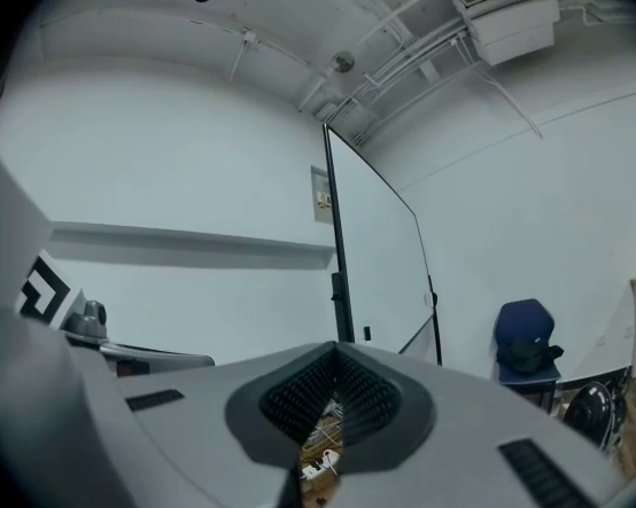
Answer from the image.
From where the camera stands, is the whiteboard at <377, 249> or the point at <307, 112> closer?
(1) the point at <307, 112>
(2) the whiteboard at <377, 249>
(2)

distance the whiteboard at <377, 249> and the point at <307, 112>
(1) 1.953 metres
(2) 4.263 metres
(1)

Estimate how far from the lens the point at <280, 118> is.
(1) 0.469 metres
(2) 0.807 metres
(3) 2.391 metres
(4) 1.389 metres
(4)

